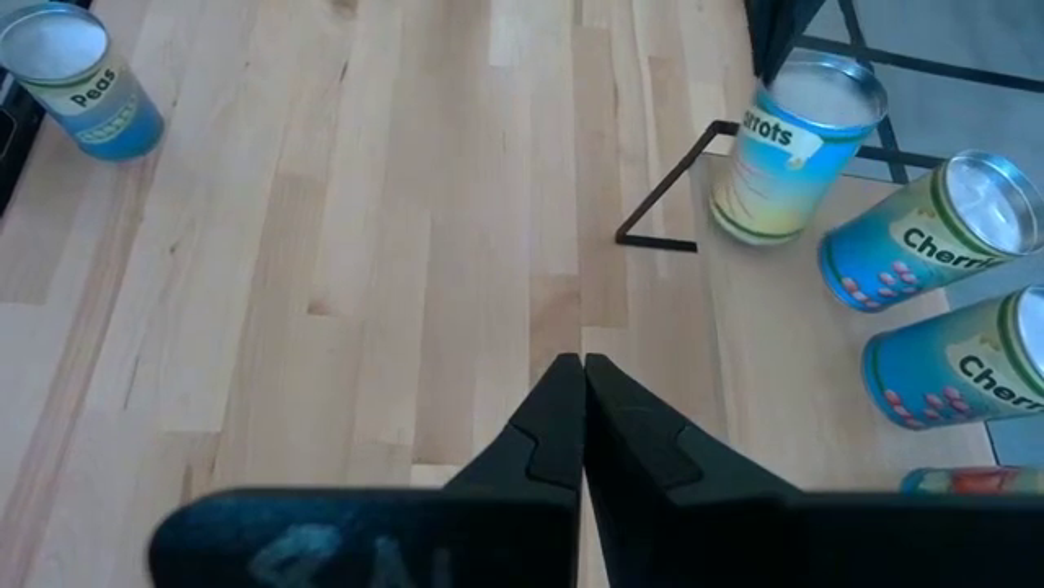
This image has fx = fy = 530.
Does nudging the blue-and-green labelled can seen at (813, 115) on its right side, as the camera sees it, move it farther or closer, relative to the blue-labelled can seen at (59, 57)? -> closer
If the image is cropped to the columns between its left edge and the blue-and-green labelled can seen at (813, 115)'s center, is the blue-labelled can seen at (59, 57)'s center inside the crop? -> yes
